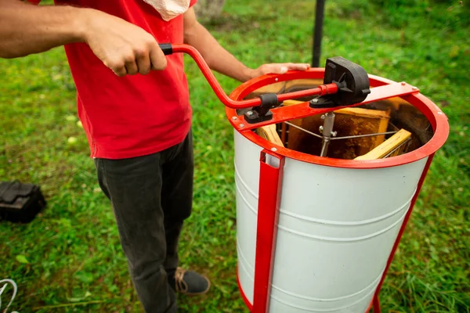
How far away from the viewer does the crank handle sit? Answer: 94 cm.
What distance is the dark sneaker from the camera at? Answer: 160 cm.
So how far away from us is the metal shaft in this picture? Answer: 117 cm.
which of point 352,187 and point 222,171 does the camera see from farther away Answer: Point 222,171.
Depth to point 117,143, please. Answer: 109 cm.
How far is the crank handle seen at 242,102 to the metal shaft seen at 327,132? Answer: 33 cm.
